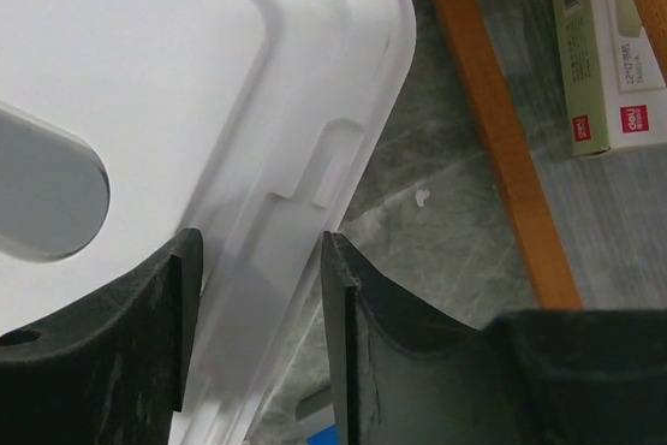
Is 43 mm more than the distance from the fingertips to the lid at 124,37? Yes or no?
Answer:
No.
